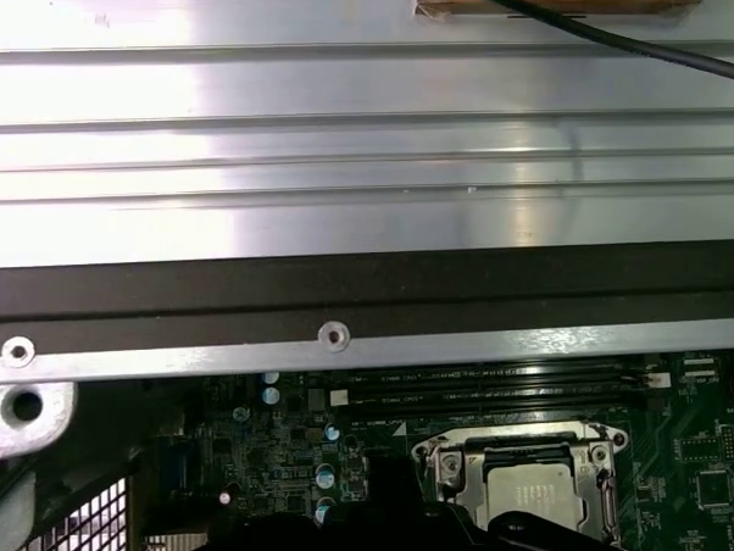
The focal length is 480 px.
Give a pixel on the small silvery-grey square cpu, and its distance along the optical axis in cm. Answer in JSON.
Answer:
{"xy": [532, 482], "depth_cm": 21.4}

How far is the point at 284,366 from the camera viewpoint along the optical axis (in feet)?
0.26

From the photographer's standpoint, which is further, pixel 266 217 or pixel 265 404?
pixel 266 217

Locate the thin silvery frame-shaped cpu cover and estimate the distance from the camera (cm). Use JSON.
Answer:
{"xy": [450, 466], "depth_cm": 21.6}

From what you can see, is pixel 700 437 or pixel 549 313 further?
pixel 700 437

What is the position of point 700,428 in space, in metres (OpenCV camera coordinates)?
(0.161, 0.074, 0.228)

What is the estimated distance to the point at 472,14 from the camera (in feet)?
0.84

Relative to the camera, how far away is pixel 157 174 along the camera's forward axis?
0.25 m

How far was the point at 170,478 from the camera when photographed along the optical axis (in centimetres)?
20.8

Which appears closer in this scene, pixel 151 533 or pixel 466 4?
pixel 151 533

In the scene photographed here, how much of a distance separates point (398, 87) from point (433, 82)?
0.062 feet

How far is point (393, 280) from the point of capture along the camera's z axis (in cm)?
7.8

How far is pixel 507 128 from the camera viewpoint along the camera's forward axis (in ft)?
0.84

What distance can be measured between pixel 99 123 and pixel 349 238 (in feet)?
0.46

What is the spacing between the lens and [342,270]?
7.7 centimetres

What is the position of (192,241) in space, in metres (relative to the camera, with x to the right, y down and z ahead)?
(-0.090, -0.017, 0.248)

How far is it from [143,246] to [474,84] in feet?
0.63

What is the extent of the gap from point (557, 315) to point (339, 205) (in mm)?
185

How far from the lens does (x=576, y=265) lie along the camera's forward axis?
7.9 cm
